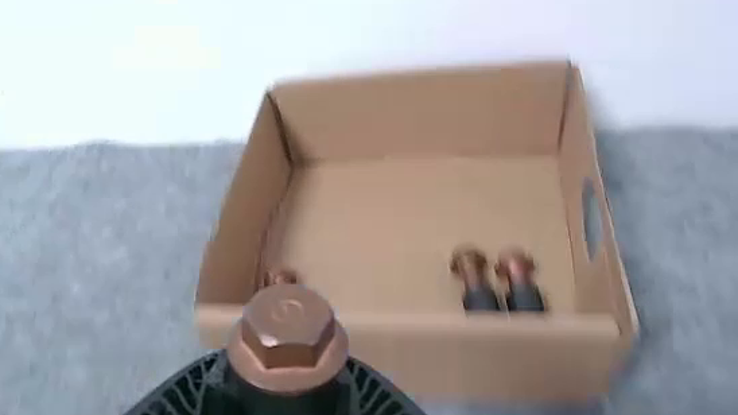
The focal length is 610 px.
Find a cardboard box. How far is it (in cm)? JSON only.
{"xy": [368, 175], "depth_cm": 41.8}
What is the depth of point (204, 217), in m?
0.426
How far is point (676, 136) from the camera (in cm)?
39.6
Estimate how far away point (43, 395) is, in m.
0.353
